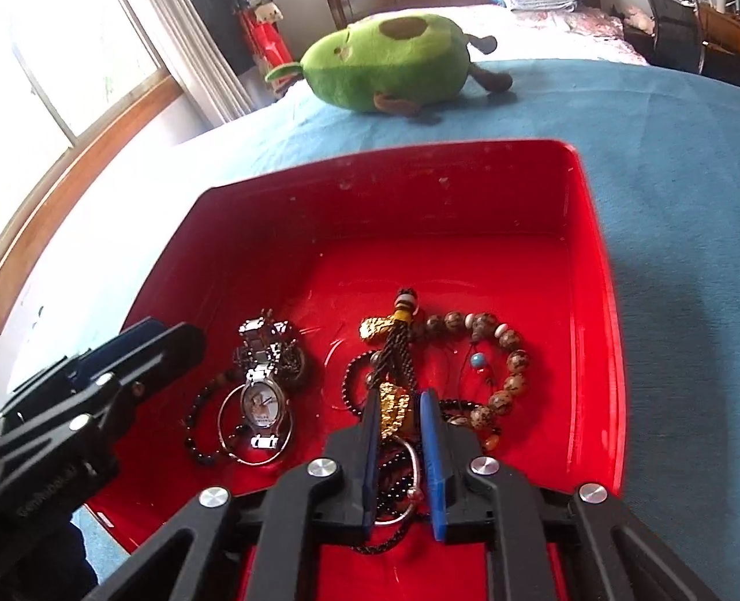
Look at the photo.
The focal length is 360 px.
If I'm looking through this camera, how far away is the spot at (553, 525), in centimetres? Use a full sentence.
The spot at (553, 525) is at a depth of 6.0cm.
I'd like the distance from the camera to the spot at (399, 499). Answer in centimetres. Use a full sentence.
From where the picture was taken, the spot at (399, 499) is about 13.8cm away.
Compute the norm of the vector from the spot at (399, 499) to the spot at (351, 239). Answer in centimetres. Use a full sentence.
The distance from the spot at (399, 499) to the spot at (351, 239) is 17.0cm.
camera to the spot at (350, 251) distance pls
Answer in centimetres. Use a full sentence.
The range from the camera to the spot at (350, 251) is 24.3cm.
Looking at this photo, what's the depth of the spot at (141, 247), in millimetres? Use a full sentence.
The camera sees the spot at (141, 247) at a depth of 392mm.
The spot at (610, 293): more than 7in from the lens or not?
No
